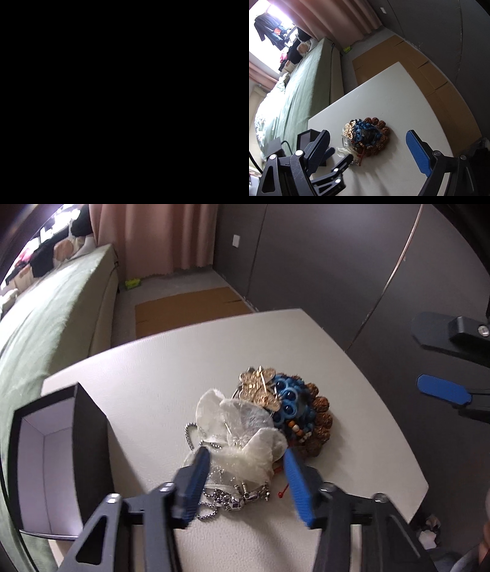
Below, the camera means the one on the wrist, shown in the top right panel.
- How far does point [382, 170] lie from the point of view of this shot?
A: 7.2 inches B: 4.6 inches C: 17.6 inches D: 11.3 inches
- A
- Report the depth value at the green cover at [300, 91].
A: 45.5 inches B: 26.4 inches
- B
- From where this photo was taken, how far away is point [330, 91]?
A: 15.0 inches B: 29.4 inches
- B
